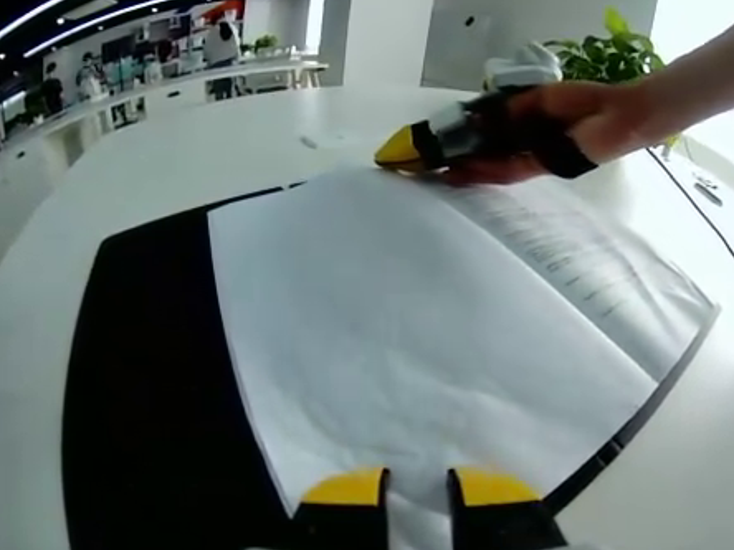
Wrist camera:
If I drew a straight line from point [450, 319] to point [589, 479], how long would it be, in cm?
I'd say 10.8 cm.
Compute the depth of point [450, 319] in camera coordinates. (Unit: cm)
About 18.0 cm.
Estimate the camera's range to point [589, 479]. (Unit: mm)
Close to 108 mm.
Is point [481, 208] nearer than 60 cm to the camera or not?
Yep.
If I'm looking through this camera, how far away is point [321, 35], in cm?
The camera is 254.4 cm from point [321, 35].
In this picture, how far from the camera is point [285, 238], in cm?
I'd estimate 24.6 cm.
